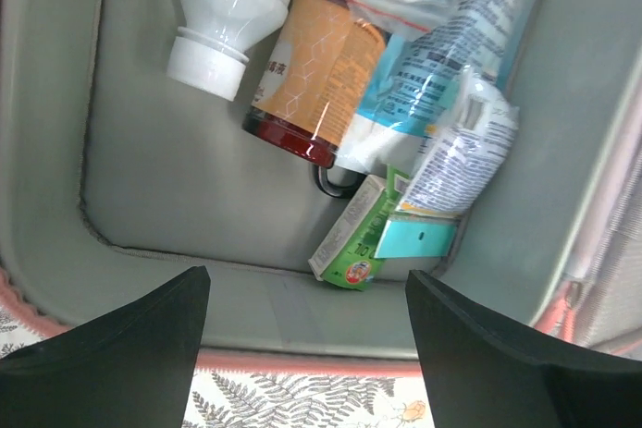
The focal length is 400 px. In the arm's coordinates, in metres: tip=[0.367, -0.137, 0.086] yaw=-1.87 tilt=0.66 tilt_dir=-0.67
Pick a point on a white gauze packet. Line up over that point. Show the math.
White gauze packet: pixel (469, 143)
Where the gripper would land: (272, 225)
Error right in the picture ≈ 0.086 m
Error up in the picture ≈ 0.046 m
Picture right, in the arm's axes = (cos(yaw), sin(yaw)) = (cos(-1.87), sin(-1.87)) = (-0.295, -0.956)
Picture up, in the arm's axes = (-sin(yaw), cos(yaw)) = (0.956, -0.295)
Move = error right * picture right + error up * picture up = 0.086 * (-0.295, -0.956) + 0.046 * (0.956, -0.295) = (0.019, -0.096) m
New position = tip + move = (0.367, -0.137) + (0.019, -0.096) = (0.386, -0.233) m
Distance to move = sqrt(0.019^2 + (-0.096)^2) = 0.098 m
Already lined up (within 0.02 m)? 0.098 >= 0.02, so no
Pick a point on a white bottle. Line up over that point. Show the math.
White bottle: pixel (229, 23)
Where the gripper would land: (272, 225)
Error right in the picture ≈ -0.023 m
Error up in the picture ≈ 0.091 m
Picture right, in the arm's axes = (cos(yaw), sin(yaw)) = (cos(-1.87), sin(-1.87)) = (-0.295, -0.956)
Picture up, in the arm's axes = (-sin(yaw), cos(yaw)) = (0.956, -0.295)
Move = error right * picture right + error up * picture up = -0.023 * (-0.295, -0.956) + 0.091 * (0.956, -0.295) = (0.094, -0.005) m
New position = tip + move = (0.367, -0.137) + (0.094, -0.005) = (0.461, -0.142) m
Distance to move = sqrt(0.094^2 + (-0.005)^2) = 0.094 m
Already lined up (within 0.02 m)? 0.094 >= 0.02, so no
